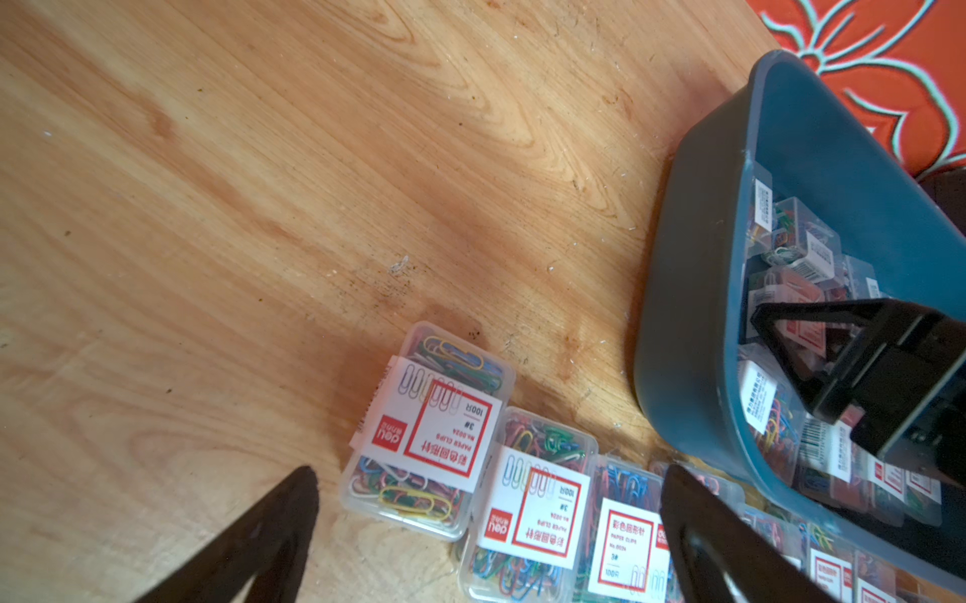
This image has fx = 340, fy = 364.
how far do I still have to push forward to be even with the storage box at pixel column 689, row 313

85 millimeters.

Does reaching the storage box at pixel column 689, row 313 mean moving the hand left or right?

Right.

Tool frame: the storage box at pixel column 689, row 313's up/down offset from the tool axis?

Up 2 millimeters.

